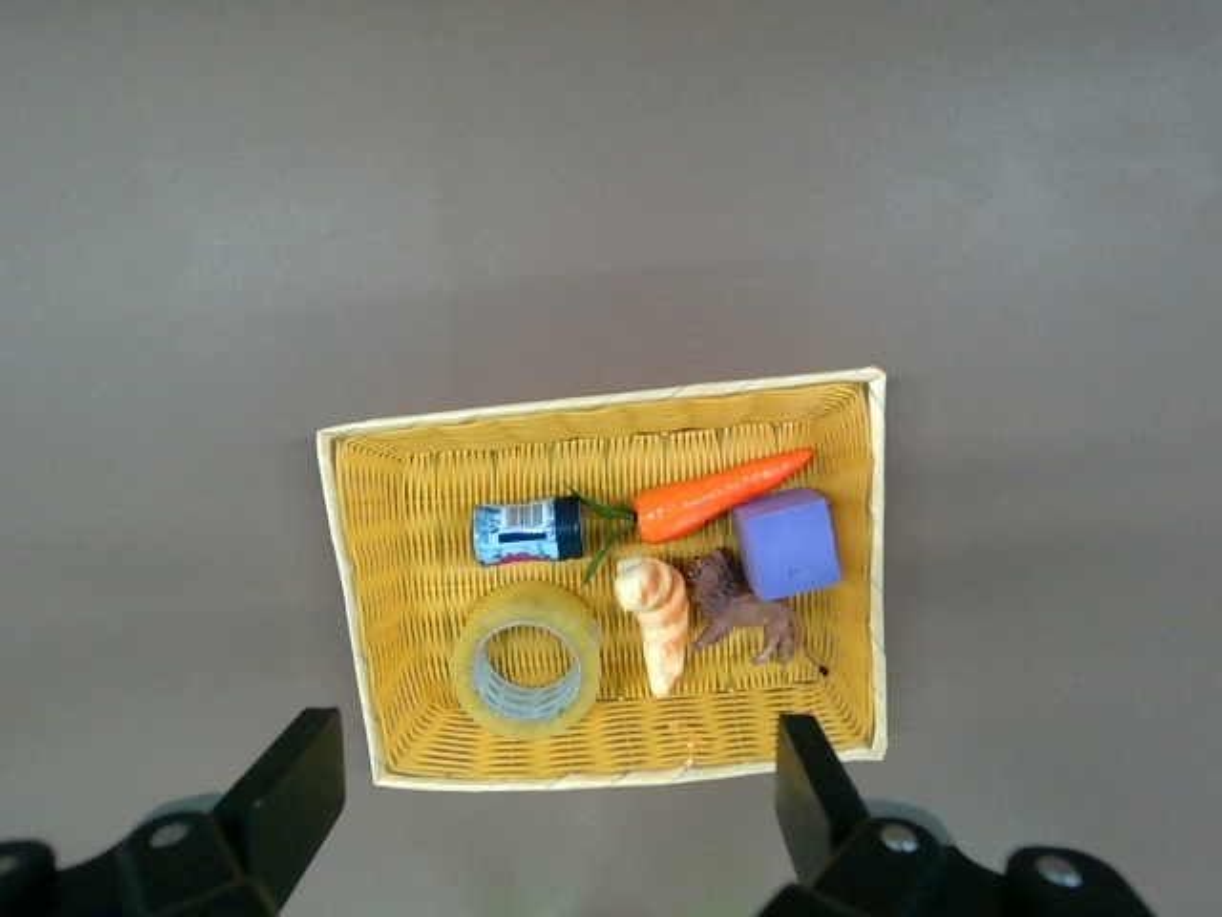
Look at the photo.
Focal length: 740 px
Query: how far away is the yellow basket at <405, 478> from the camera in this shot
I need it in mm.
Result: 565 millimeters.
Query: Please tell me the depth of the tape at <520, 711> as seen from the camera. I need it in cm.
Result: Its depth is about 56.2 centimeters.
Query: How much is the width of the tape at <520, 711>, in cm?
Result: About 11.0 centimeters.
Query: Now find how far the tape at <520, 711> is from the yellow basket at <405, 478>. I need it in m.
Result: They're about 0.198 meters apart.
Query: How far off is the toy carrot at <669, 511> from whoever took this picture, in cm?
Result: Depth: 53.6 centimeters.
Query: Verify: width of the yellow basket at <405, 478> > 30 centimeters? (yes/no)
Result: yes
